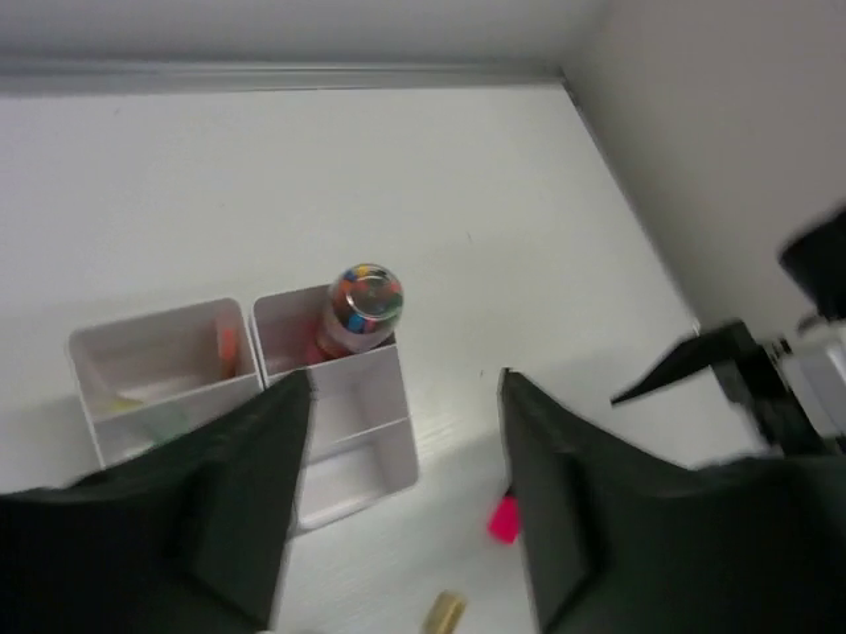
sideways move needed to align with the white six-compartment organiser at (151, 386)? Should be 20.6 cm to the left.
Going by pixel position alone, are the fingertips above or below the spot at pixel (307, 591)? The fingertips appear above the spot at pixel (307, 591) in the photo.
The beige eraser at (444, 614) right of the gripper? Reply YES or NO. YES
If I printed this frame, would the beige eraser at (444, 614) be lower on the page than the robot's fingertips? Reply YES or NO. YES.
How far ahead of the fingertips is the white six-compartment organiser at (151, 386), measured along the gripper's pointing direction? 13.6 cm forward.
